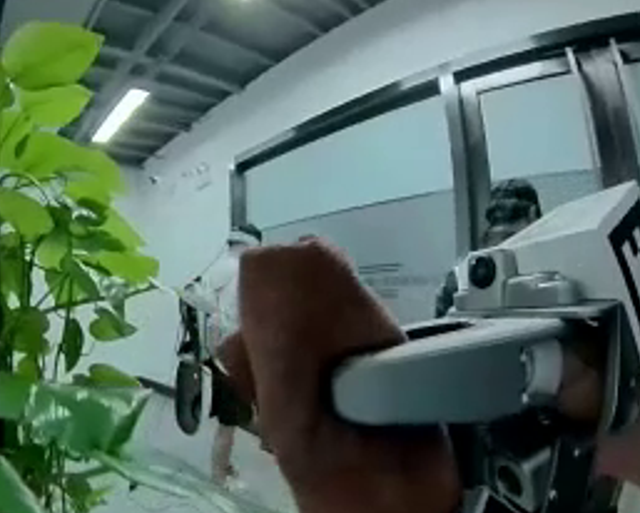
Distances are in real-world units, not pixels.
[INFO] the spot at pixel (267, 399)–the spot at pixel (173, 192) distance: 4.8 m
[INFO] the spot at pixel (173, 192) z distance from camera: 4.5 m
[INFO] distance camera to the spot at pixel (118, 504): 1.6 m
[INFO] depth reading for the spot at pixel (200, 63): 3.4 m
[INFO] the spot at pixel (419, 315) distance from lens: 2.5 m
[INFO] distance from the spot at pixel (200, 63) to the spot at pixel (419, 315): 2.8 m
